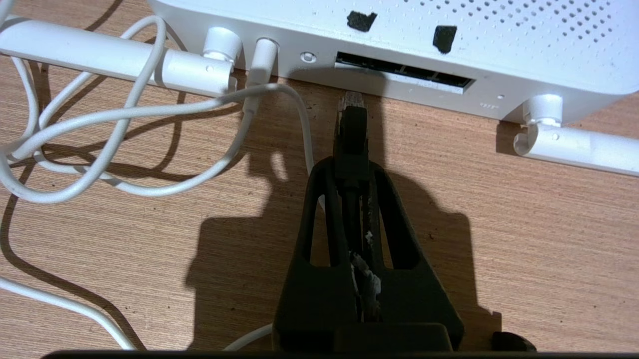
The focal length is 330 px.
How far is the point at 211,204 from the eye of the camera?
129 millimetres

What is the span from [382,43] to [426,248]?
8.2 centimetres

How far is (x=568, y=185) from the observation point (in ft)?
0.479

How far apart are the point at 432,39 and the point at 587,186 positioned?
10.3 cm

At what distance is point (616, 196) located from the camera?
14.7 cm

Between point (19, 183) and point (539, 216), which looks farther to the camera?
point (539, 216)

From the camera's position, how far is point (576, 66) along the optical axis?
11.7 centimetres

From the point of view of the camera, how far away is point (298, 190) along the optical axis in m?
0.133

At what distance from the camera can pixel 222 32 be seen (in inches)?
4.59

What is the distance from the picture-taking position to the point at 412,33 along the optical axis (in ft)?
0.373

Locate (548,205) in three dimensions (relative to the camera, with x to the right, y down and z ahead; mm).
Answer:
(101, 10, 143)

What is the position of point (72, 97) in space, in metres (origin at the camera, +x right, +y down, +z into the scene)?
(-0.105, -0.036, 0.134)

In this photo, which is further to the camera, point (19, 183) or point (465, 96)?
point (465, 96)

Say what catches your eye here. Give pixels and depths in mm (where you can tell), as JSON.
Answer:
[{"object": "ethernet cable", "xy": [353, 131]}, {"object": "router", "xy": [449, 45], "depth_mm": 113}]

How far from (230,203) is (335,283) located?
66mm

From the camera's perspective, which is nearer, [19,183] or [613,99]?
[19,183]

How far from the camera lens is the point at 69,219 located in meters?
0.124

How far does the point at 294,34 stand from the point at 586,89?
0.354 feet
